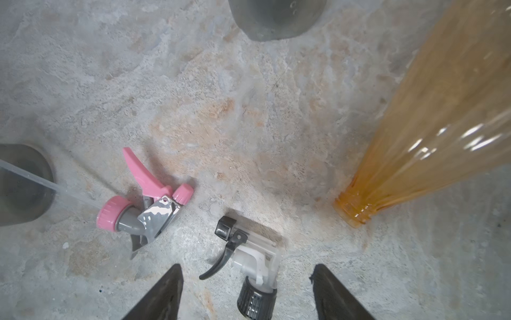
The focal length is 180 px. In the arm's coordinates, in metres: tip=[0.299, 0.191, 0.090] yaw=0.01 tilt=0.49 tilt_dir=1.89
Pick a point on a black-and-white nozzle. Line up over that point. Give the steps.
Black-and-white nozzle: pixel (254, 263)
Going straight down, the gripper lands at: (261, 226)
Offset right in the picture ≈ -0.005 m
Offset up in the picture ≈ -0.029 m
Picture right, in the arm's axes = (cos(yaw), sin(yaw)) = (cos(0.01), sin(0.01)) = (1.000, 0.010)
Picture up, in the arm's axes = (-sin(yaw), cos(yaw)) = (-0.010, 1.000)
Move = offset right × picture right + offset up × picture up = -0.005 × (1.000, 0.010) + (-0.029) × (-0.010, 1.000) = (-0.005, -0.029) m
Target = tip + move = (0.299, 0.191) + (-0.005, -0.029) = (0.294, 0.162) m
Length of the move = √((-0.005)² + (-0.029)²) = 0.029 m
Already lined up (within 0.02 m)? 0.029 ≥ 0.02, so no
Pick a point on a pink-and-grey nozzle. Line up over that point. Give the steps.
Pink-and-grey nozzle: pixel (156, 216)
Going straight down, the gripper lands at: (261, 226)
Offset right in the picture ≈ -0.100 m
Offset up in the picture ≈ 0.007 m
Picture right, in the arm's axes = (cos(yaw), sin(yaw)) = (cos(0.01), sin(0.01)) = (1.000, 0.010)
Picture up, in the arm's axes = (-sin(yaw), cos(yaw)) = (-0.010, 1.000)
Move = offset right × picture right + offset up × picture up = -0.100 × (1.000, 0.010) + 0.007 × (-0.010, 1.000) = (-0.100, 0.006) m
Target = tip + move = (0.299, 0.191) + (-0.100, 0.006) = (0.199, 0.197) m
Length of the move = √((-0.100)² + 0.006²) = 0.100 m
Already lined up (within 0.02 m)? 0.100 ≥ 0.02, so no
